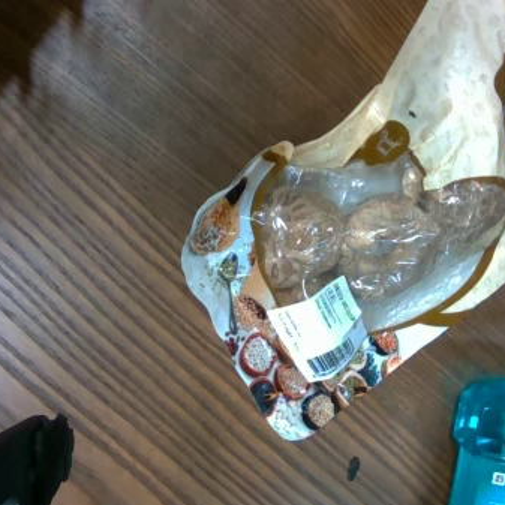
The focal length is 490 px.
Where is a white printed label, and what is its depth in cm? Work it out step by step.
Position in the image: (318, 324)
Endpoints: (288, 350), (359, 315)
Size in the image = sqrt((359 - 288)**2 + (350 - 315)**2) = 79 px
True size ~ 3.6 cm
Distance from the camera = focal length * true size / size in the image = 490 * 3.6 / 79 = 22.3 cm
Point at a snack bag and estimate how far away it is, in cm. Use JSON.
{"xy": [373, 225], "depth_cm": 20.9}
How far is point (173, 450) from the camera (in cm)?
24.0
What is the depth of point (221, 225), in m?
0.20
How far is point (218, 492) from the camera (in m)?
0.25
